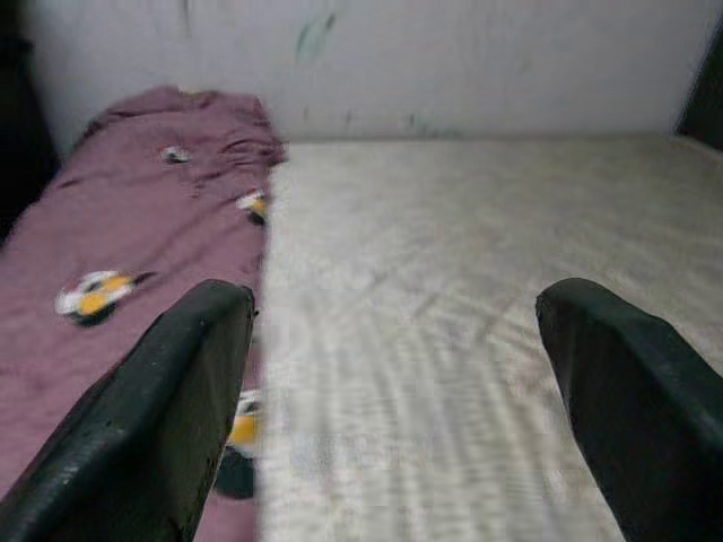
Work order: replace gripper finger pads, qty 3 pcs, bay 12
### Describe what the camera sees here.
Two dark gripper fingers are open over a pale, streaky flat surface, with a mauve patterned cloth along the left and a marked, light grey wall behind.

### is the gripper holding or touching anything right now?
No, the jaws are open with nothing between them.

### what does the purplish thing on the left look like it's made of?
Soft fabric

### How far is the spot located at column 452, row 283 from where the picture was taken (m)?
0.735 m

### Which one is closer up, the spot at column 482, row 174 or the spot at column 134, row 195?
the spot at column 134, row 195

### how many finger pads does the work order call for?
It calls for 3 pcs.

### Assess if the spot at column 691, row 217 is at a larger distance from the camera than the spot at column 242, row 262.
yes

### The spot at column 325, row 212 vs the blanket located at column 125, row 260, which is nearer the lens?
the blanket located at column 125, row 260

